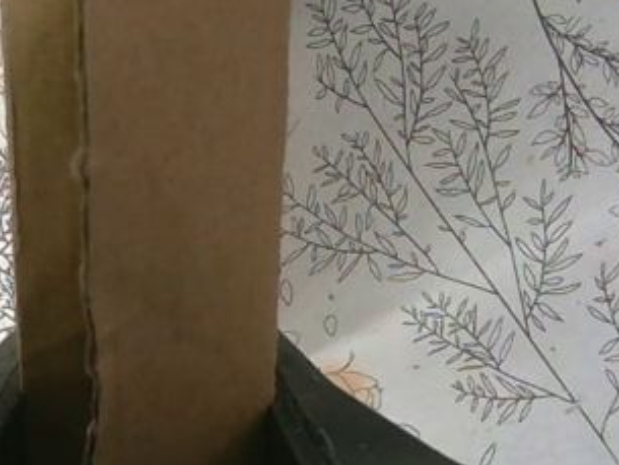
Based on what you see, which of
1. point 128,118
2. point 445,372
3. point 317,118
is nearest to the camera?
point 128,118

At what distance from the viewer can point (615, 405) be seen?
259 millimetres

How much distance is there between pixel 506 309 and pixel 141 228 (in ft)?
0.554

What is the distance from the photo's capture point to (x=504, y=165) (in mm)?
234

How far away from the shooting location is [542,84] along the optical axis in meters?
0.228

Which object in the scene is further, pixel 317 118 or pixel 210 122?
pixel 317 118

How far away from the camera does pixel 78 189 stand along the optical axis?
0.305 feet

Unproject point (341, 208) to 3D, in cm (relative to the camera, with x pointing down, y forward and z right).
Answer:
(-0.6, 23.5, 0.8)

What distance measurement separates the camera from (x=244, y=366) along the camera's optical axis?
10.3 centimetres

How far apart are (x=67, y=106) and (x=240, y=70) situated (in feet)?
0.062

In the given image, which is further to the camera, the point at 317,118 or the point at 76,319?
the point at 317,118

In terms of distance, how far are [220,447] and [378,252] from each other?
0.459 ft

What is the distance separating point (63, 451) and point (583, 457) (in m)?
0.194

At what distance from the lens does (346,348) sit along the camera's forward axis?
249mm

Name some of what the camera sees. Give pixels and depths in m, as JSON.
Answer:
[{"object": "box", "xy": [157, 90], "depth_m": 0.092}]

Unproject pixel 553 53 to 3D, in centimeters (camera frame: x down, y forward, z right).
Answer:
(-4.3, 22.6, 5.8)

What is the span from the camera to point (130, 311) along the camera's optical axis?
3.82 inches

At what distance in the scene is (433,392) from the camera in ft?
0.836
